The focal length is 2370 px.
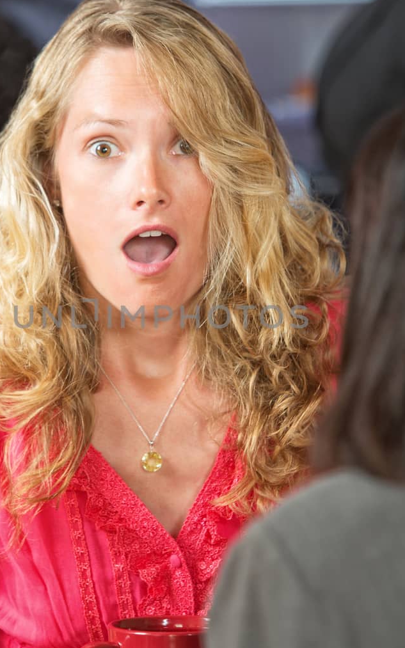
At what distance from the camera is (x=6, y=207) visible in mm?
2691

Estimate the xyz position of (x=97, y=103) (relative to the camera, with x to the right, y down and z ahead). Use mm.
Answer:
(-113, -236, 2546)

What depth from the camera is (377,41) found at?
4.47 meters

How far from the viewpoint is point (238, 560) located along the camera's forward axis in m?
1.41

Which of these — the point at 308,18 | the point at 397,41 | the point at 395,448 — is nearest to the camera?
the point at 395,448

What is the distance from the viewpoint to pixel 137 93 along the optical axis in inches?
99.5

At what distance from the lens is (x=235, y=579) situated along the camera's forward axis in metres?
1.41

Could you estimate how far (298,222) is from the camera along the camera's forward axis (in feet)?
9.13

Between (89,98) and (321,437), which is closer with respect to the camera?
(321,437)

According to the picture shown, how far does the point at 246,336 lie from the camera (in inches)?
108

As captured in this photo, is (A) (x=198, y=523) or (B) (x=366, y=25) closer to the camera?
(A) (x=198, y=523)

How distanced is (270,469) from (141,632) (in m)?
0.62

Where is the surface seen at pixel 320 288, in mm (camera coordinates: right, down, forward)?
(139, -42, 2815)

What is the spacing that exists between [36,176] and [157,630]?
2.49ft

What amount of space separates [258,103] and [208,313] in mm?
266

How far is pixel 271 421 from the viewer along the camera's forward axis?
2.66 m

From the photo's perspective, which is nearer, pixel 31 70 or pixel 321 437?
pixel 321 437

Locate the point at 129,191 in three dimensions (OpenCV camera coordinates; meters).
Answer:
(-0.08, -0.14, 2.49)

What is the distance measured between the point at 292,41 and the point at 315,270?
4.95 meters

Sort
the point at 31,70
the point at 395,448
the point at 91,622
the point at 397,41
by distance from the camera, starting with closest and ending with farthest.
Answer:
the point at 395,448 → the point at 91,622 → the point at 31,70 → the point at 397,41

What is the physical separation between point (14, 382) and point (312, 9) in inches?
205

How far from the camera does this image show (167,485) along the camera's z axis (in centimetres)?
264

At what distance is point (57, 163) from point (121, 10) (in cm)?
19
